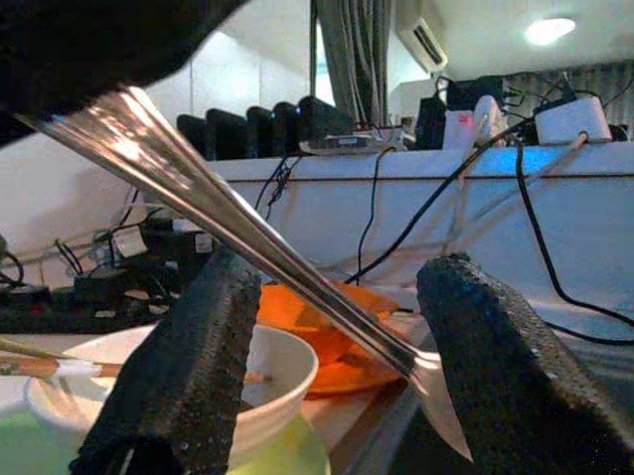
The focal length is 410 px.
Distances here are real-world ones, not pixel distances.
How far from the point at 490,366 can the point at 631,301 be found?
19.46 inches

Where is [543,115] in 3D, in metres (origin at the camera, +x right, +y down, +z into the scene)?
(0.255, -0.137, 0.449)

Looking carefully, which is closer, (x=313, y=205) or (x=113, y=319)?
(x=113, y=319)

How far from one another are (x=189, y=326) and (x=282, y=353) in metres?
0.22

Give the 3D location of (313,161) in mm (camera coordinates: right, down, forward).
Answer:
(-5, -116, 618)

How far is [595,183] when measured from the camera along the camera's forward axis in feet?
1.49

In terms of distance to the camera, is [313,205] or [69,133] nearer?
[69,133]

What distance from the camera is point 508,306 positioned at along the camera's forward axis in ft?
0.23

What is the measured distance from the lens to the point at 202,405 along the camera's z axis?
60 millimetres

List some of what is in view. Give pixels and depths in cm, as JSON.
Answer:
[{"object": "metal utensil", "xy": [238, 225], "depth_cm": 7.5}]

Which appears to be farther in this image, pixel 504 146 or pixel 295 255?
pixel 504 146

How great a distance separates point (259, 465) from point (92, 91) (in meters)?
0.23

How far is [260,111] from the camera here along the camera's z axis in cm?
76.3

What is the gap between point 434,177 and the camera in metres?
0.54

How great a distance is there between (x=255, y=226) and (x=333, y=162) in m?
0.54

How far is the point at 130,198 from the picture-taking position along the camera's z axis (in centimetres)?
80.5

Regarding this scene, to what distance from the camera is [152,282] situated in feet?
1.93

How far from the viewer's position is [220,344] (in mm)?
68
